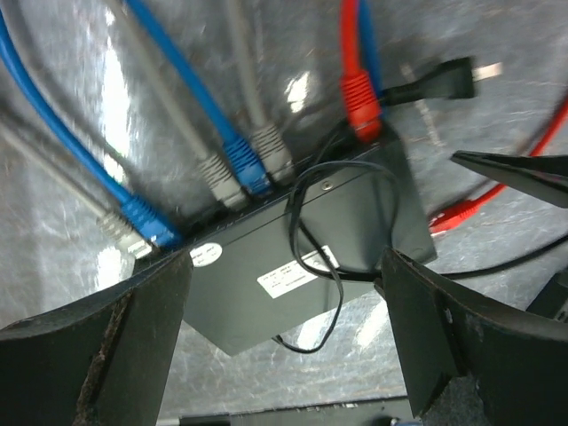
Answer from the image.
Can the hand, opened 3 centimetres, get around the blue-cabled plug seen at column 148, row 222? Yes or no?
yes

